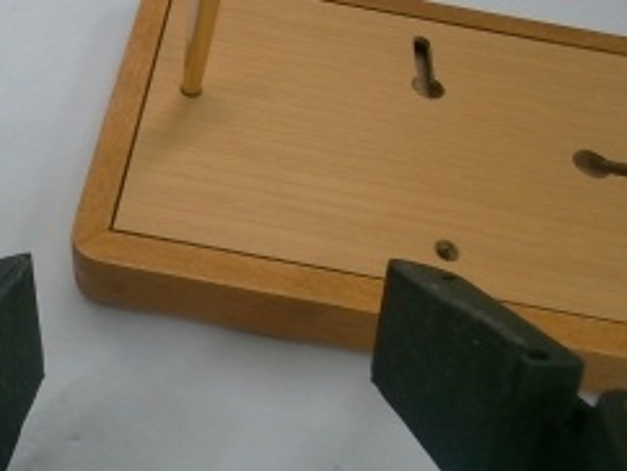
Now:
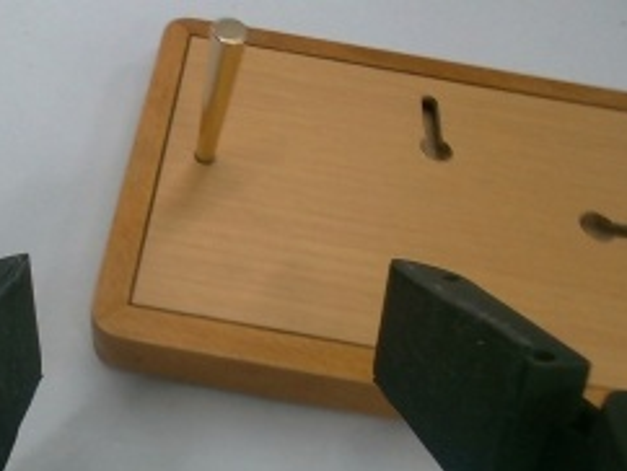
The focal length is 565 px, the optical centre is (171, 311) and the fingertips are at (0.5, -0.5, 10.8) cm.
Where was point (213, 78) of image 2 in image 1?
[196, 16]
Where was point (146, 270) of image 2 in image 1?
[128, 197]
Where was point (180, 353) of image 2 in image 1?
[163, 278]
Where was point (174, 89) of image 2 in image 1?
[160, 25]
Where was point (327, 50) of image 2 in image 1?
out of view
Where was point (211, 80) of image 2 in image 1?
[194, 18]
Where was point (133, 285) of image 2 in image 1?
[115, 212]
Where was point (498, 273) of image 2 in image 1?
[491, 206]
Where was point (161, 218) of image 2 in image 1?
[145, 147]
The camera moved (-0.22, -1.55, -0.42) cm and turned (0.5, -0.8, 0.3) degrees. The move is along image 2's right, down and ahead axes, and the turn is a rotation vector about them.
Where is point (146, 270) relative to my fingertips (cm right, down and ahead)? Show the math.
In image 1: (128, 197)
Lens distortion: small
With the camera's turn undone = (128, 197) rotated by (-0.5, 0.8, -0.3) degrees = (135, 202)
Shift in y = 202 - 270 = -68 px
Pixels from centre = 202 - 311 = -109 px
Depth = (focal length · move down - pixels from centre · move ahead) / shift = (565 · (-1.55) - (-109) · (-0.42)) / (-68) = (-875.75 - 45.78) / (-68) = -921.53 / (-68) = 13.6 cm
Right of the camera = (x - centre x) · depth / focal length = (146 - 171) · 13.6 / 565 = -0.6 cm
Down from the camera = (y - centre y) · depth / focal length = (270 - 311) · 13.6 / 565 = -1.0 cm
Offset = (right, down, depth) - fingertips = (-0.6, -1.0, 13.6) - (0.5, -0.5, 10.8) = (-1.1, -0.5, 2.8) cm
Is that point where the fingertips would close? no
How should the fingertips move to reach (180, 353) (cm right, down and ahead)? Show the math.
In image 1: (163, 278)
Lens distortion: small
With the camera's turn undone = (163, 278) rotated by (-0.5, 0.8, -0.3) degrees = (171, 283)
Shift in y = 283 - 353 = -70 px
Pixels from centre = 283 - 311 = -28 px
Depth = (focal length · move down - pixels from centre · move ahead) / shift = (565 · (-1.55) - (-28) · (-0.42)) / (-70) = (-875.75 - 11.76) / (-70) = -887.51 / (-70) = 12.7 cm
Right of the camera = (x - centre x) · depth / focal length = (180 - 171) · 12.7 / 565 = 0.2 cm
Down from the camera = (y - centre y) · depth / focal length = (353 - 311) · 12.7 / 565 = 0.9 cm
Offset = (right, down, depth) - fingertips = (0.2, 0.9, 12.7) - (0.5, -0.5, 10.8) = (-0.3, 1.4, 1.9) cm
Is that point where the fingertips would close? no
